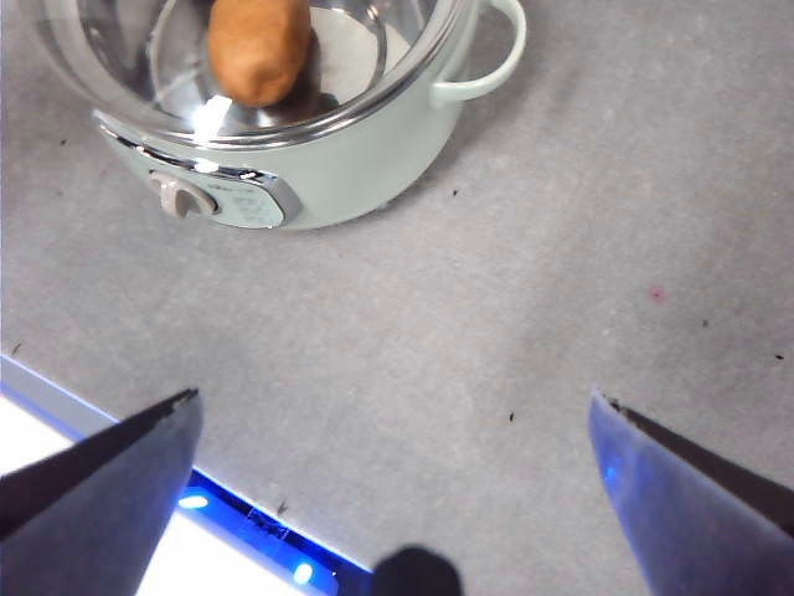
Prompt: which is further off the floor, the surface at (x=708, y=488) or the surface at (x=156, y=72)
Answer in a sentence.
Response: The surface at (x=708, y=488) is higher.

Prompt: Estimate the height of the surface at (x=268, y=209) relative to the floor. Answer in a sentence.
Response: Its height is 8.3 centimeters.

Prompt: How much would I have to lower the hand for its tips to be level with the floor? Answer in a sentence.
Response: The tips are 26.6 centimeters up.

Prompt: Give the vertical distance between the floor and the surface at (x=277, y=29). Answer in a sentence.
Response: Its height is 10.9 centimeters.

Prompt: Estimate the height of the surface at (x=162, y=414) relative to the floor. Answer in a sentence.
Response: It's 30.0 centimeters up.

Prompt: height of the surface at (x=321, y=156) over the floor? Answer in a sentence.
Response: Its height is 11.9 centimeters.

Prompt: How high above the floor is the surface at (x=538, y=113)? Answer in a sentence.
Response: Its height is 0.0 centimeters.

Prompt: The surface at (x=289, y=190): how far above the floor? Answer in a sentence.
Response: It's 9.4 centimeters up.

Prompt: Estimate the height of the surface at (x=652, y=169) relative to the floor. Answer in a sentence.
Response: It's 0.0 centimeters up.

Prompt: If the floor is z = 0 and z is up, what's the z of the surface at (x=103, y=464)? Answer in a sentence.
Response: Its height is 31.7 centimeters.

